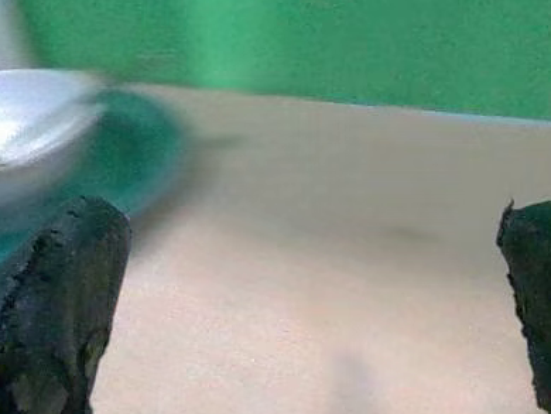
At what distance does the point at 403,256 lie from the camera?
11.78 inches

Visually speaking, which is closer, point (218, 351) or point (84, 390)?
point (84, 390)

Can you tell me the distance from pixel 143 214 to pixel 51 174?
66 millimetres

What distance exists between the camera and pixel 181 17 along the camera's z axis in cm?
47.7

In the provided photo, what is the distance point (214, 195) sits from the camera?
362 millimetres

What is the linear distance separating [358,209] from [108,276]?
26.0cm

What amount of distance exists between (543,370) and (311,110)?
0.38 metres

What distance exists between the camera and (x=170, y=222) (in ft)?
1.11

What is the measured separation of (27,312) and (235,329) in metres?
0.20

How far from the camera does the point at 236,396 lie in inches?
9.29

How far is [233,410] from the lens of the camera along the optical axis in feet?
0.76

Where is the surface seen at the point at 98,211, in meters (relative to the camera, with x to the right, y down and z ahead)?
(-0.029, 0.001, 0.093)

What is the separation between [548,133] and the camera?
38.7 centimetres

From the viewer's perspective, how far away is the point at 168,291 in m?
0.29

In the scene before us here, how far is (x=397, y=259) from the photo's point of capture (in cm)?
29.8

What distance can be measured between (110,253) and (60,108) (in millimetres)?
288

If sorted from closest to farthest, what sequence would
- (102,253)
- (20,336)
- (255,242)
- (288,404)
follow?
(20,336) → (102,253) → (288,404) → (255,242)

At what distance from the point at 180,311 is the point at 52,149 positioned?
0.10 m

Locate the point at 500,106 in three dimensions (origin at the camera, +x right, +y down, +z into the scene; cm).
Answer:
(16.2, -7.2, 40.7)

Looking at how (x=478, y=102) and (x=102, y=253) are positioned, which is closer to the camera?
(x=102, y=253)

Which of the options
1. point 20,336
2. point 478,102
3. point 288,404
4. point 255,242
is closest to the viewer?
point 20,336

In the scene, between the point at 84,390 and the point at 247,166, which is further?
the point at 247,166

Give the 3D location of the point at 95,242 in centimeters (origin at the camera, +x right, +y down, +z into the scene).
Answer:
(-2.6, 0.5, 8.4)
